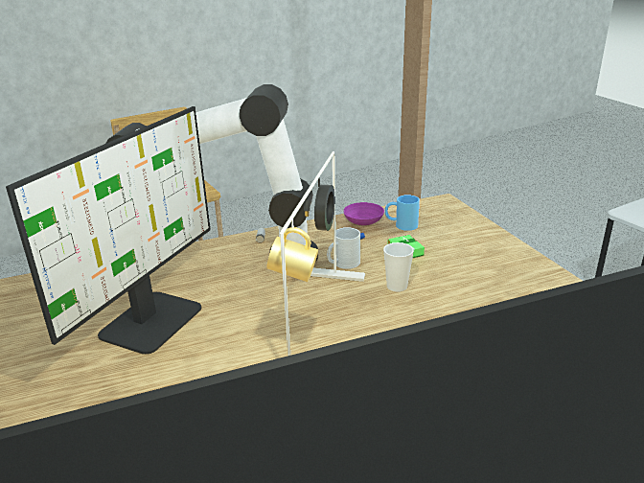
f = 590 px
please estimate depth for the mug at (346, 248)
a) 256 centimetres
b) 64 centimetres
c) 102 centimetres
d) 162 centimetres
d) 162 centimetres
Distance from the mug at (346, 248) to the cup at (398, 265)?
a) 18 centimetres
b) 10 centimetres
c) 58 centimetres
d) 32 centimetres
a) 18 centimetres
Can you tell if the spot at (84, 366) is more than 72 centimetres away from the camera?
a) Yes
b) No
a) Yes
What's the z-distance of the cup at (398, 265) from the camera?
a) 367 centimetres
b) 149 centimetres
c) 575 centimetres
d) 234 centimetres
b) 149 centimetres
